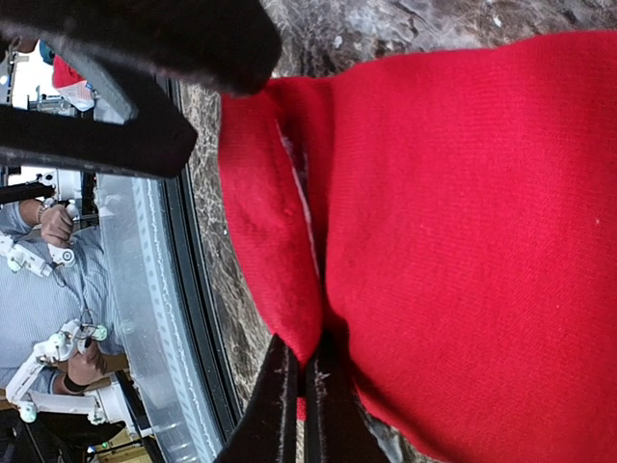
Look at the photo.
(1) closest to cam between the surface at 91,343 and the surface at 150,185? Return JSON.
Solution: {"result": "surface at 150,185"}
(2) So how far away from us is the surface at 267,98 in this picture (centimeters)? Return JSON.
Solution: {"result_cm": 7.0}
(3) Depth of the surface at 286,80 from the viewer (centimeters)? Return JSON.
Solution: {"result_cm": 7.4}
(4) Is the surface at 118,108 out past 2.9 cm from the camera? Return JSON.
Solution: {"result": true}
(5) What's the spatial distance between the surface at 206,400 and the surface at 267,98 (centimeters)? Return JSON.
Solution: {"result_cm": 19.3}
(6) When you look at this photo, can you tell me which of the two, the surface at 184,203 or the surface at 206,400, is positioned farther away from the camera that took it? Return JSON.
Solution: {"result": "surface at 206,400"}
